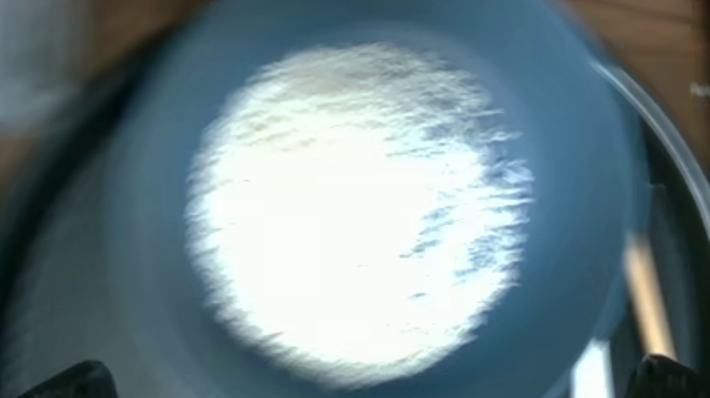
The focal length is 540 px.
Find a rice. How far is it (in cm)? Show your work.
Location: (362, 230)
Edge pixels: (332, 387), (381, 44)
Apparent span = √((381 − 332)² + (387 − 44)²) = 346 px
True span ≈ 15.5 cm
Depth = focal length × true span / apparent span = 540 × 15.5 / 346 = 24.2 cm
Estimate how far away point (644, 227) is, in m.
0.275
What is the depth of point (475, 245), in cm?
25.8
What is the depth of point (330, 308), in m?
0.243
